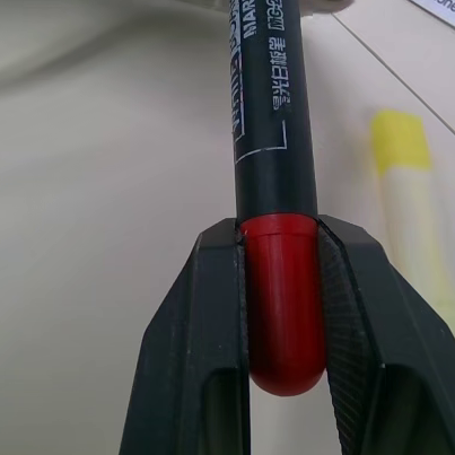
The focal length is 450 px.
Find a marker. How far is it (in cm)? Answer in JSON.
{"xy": [277, 206], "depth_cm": 8.9}
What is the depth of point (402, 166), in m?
0.212
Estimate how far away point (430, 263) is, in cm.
19.0
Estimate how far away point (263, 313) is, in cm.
8.1
